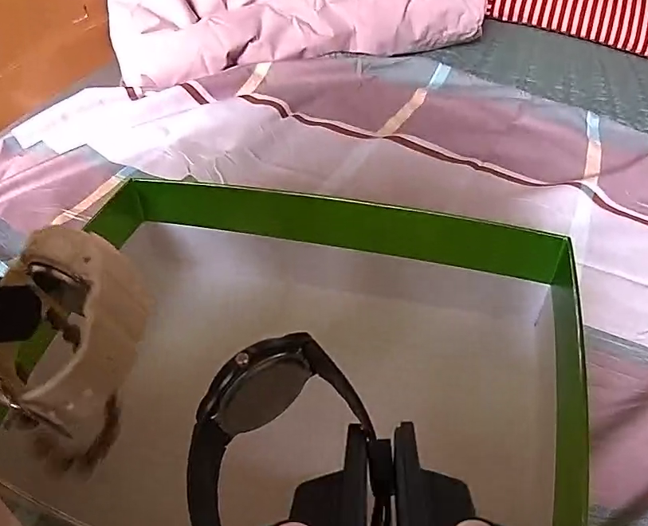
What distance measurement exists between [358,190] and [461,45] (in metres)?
0.455

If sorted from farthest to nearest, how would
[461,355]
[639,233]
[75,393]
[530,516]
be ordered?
[639,233]
[461,355]
[530,516]
[75,393]

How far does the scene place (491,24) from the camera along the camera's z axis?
82.5 centimetres

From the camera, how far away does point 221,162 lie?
443 millimetres

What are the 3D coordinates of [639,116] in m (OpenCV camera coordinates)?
(0.411, -0.209, 0.537)

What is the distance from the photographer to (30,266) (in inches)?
5.58

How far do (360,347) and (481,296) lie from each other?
3.11 inches

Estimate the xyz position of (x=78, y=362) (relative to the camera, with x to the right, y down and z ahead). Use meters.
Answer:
(-0.065, 0.024, 0.115)

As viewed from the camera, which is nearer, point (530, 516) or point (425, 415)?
point (530, 516)

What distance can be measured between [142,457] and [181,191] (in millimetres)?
161

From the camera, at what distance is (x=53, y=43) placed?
564mm

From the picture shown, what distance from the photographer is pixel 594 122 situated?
0.500 m

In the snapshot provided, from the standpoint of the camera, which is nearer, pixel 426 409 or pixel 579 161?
pixel 426 409

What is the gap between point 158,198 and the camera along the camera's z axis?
0.309 meters

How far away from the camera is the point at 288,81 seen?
0.566m

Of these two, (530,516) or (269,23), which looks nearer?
(530,516)

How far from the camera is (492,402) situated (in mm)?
249

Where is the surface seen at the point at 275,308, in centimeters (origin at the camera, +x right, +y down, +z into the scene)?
(-3.1, 2.8, 31.0)

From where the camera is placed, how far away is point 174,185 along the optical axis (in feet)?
0.980

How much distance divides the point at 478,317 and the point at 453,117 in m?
0.285

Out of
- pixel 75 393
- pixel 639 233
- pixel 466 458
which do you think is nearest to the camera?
pixel 75 393

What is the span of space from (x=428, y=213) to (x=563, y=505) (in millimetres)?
163

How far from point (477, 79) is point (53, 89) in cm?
57.8
